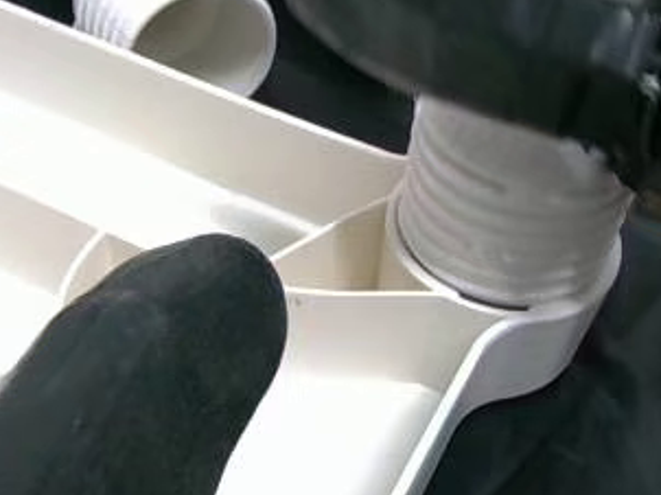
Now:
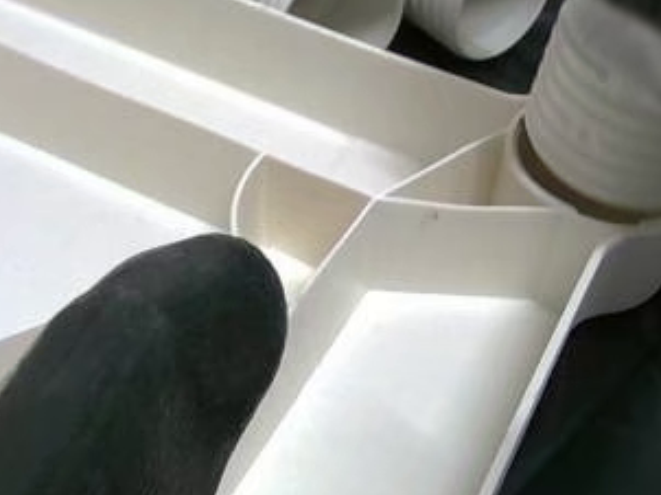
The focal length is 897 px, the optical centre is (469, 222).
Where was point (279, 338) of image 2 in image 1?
on the gripper
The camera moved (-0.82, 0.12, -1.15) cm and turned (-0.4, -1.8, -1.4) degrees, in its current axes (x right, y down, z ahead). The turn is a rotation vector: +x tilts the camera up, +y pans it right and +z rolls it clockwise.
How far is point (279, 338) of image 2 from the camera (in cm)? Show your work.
In image 1: it moves with the camera, so can't triangulate
Depth by eye ~ 9.9 cm
